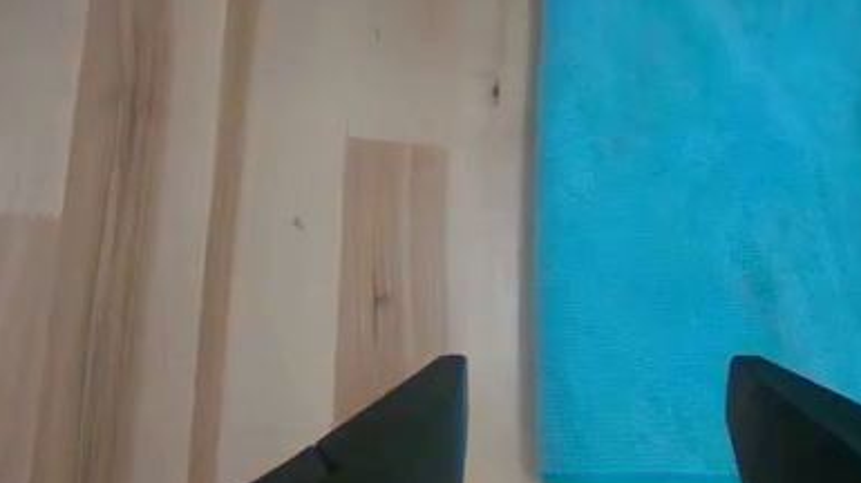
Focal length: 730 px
After turning this image 90 degrees to the right, is the teal towel at (730, 164) in the bottom or top half? Answer in JSON.
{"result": "bottom"}
To move the teal towel at (730, 164) toward the middle of the image, do I slide it right or left? Answer in JSON.
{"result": "left"}
